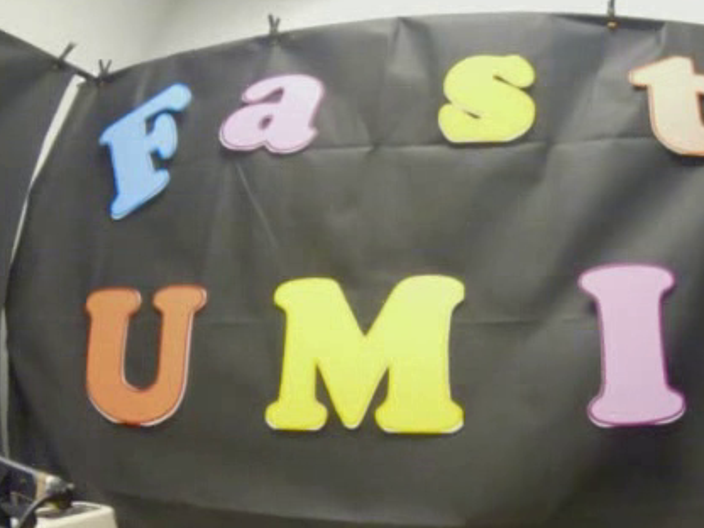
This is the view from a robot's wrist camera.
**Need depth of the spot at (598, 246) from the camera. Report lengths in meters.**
Depth: 0.846 m.

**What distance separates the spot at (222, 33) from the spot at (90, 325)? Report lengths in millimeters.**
Somewhere around 994 mm.

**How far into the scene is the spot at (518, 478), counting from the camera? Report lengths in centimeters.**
It's 75.8 cm away.

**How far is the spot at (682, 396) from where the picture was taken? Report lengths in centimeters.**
It's roughly 71.6 cm from the lens.

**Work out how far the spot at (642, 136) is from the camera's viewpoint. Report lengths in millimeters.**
About 889 mm.

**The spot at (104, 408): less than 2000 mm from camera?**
yes

